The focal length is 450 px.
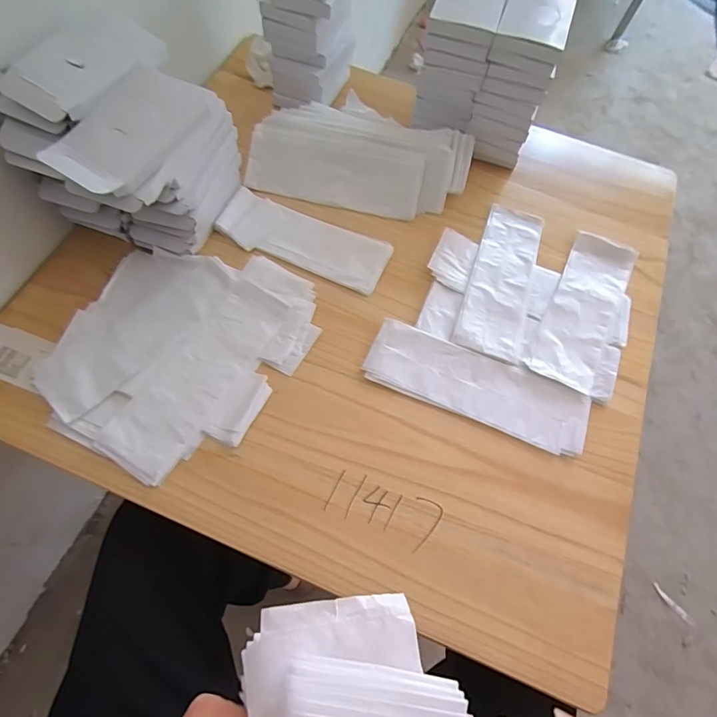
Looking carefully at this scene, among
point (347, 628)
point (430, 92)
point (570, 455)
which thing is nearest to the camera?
point (347, 628)

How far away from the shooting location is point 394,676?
19.8cm

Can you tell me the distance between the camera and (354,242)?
598mm

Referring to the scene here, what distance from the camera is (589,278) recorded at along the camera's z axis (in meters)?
0.605

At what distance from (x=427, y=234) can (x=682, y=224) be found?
3.388 ft

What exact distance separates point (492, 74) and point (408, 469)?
508 millimetres

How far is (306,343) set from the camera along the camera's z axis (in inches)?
21.56

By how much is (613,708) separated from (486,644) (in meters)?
0.582

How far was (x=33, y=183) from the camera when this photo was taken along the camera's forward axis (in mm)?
507

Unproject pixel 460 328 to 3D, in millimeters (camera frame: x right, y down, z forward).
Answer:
(128, -37, 563)

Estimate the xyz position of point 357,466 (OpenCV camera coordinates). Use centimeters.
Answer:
(-0.1, 11.8, 49.5)

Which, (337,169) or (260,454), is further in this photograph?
(337,169)

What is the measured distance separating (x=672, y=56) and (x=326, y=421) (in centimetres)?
179.4

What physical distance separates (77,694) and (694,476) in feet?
3.637

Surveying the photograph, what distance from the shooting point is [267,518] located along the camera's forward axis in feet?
1.513

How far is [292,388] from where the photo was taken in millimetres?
526

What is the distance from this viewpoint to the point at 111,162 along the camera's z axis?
1.417 feet

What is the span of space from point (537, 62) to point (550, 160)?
166 millimetres

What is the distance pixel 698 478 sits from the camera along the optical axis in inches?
37.42

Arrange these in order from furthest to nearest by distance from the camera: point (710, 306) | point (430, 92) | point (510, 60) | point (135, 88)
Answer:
point (710, 306) > point (430, 92) > point (510, 60) > point (135, 88)

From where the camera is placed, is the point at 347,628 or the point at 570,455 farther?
the point at 570,455

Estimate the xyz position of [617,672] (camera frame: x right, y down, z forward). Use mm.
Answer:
(463, 562, 805)
